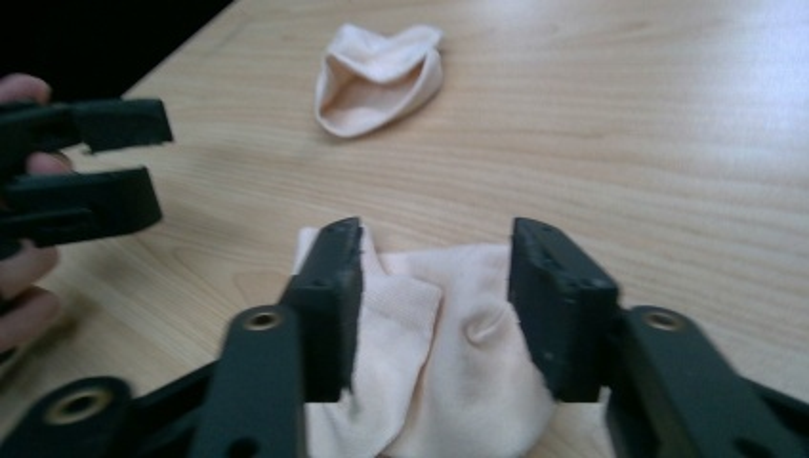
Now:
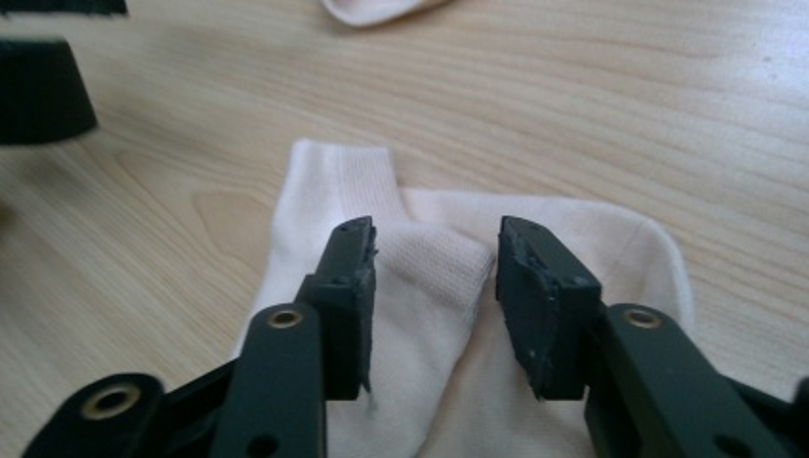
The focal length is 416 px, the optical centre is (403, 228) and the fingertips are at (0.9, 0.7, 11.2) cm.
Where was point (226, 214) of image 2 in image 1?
[259, 287]
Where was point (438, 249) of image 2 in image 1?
[403, 291]
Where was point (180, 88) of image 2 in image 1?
[218, 196]
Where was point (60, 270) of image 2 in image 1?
[136, 342]
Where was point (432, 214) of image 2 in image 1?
[400, 269]
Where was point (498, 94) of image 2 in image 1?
[453, 178]
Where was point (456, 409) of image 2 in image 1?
[426, 411]
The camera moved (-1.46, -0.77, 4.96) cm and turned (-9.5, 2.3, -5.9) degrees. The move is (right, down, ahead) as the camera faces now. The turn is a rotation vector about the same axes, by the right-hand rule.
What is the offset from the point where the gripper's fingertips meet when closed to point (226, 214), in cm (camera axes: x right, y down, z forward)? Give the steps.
Same point in image 1: (259, 287)
Lens distortion: small
Without the rotation = (259, 287) rotated by (9.5, -2.3, 5.9) degrees = (239, 202)
Disparity in x = 239 − 226 = 13 px
Pixels from centre = 239 − 403 = -164 px
Depth = (focal length × move right − pixels from centre × move ahead) ÷ disparity = (416 × (-1.46) − (-164) × 4.96) ÷ 13 = (-607.36 − (-813.44)) ÷ 13 = 206.08 ÷ 13 = 15.9 cm
Right of the camera = (x − centre x) × depth ÷ focal length = (226 − 403) × 15.9 ÷ 416 = -6.8 cm
Down from the camera = (y − centre y) × depth ÷ focal length = (214 − 228) × 15.9 ÷ 416 = -0.5 cm
From the fingertips = (right, down, depth) − fingertips = (-6.8, -0.5, 15.9) − (0.9, 0.7, 11.2) = (-7.7, -1.2, 4.7) cm
Would the fingertips close on that exact spot? no
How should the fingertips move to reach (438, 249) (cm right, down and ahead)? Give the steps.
Same point in image 1: (403, 291)
Lens distortion: small
Without the rotation = (403, 291) rotated by (9.5, -2.3, 5.9) degrees = (383, 221)
Disparity in x = 383 − 438 = -55 px
Pixels from centre = 383 − 403 = -20 px
Depth = (focal length × move right − pixels from centre × move ahead) ÷ disparity = (416 × (-1.46) − (-20) × 4.96) ÷ (-55) = (-607.36 − (-99.2)) ÷ (-55) = -508.16 ÷ (-55) = 9.2 cm
Right of the camera = (x − centre x) × depth ÷ focal length = (438 − 403) × 9.2 ÷ 416 = 0.8 cm
Down from the camera = (y − centre y) × depth ÷ focal length = (249 − 228) × 9.2 ÷ 416 = 0.5 cm
From the fingertips = (right, down, depth) − fingertips = (0.8, 0.5, 9.2) − (0.9, 0.7, 11.2) = (-0.1, -0.2, -2.0) cm
Would the fingertips close on that exact spot? yes
